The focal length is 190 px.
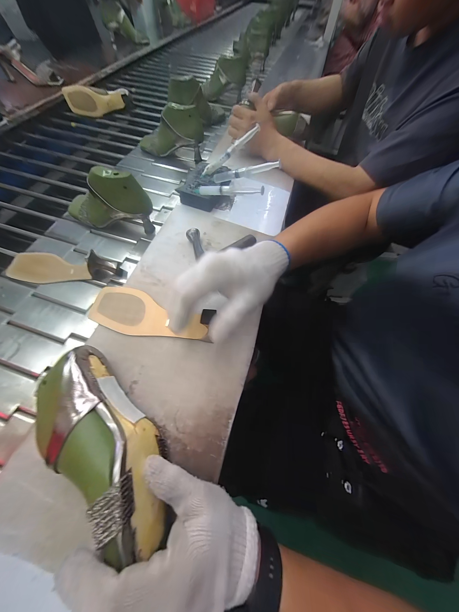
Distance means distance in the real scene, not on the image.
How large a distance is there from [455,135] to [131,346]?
72.8cm

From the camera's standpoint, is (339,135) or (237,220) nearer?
(237,220)

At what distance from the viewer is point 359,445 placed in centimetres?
28.8

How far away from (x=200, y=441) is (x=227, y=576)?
0.353ft

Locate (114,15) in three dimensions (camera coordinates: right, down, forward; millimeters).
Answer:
(-616, -1557, 1044)

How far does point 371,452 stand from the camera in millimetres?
283

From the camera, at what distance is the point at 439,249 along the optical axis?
8.09 inches

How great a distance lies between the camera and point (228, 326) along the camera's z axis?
0.22m

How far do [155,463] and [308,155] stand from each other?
0.67 metres

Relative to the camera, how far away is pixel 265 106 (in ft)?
1.63

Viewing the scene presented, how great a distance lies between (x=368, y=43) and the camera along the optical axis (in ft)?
1.66

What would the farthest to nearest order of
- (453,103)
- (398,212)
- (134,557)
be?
1. (453,103)
2. (398,212)
3. (134,557)

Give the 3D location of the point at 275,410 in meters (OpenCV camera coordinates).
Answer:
(0.109, 0.246, 0.460)

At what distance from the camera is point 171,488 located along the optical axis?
18.6 cm

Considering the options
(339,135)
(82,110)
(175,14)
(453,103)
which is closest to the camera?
(453,103)

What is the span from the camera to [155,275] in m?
0.36

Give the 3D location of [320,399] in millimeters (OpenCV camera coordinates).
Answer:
(215, 221, 458)

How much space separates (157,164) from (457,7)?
2.253 ft

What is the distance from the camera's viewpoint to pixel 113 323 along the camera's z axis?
31.4 cm

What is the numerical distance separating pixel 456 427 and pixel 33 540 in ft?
1.43

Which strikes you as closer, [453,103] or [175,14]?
[453,103]

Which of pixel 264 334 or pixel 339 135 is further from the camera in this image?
pixel 339 135

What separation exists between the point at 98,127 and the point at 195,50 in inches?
60.68
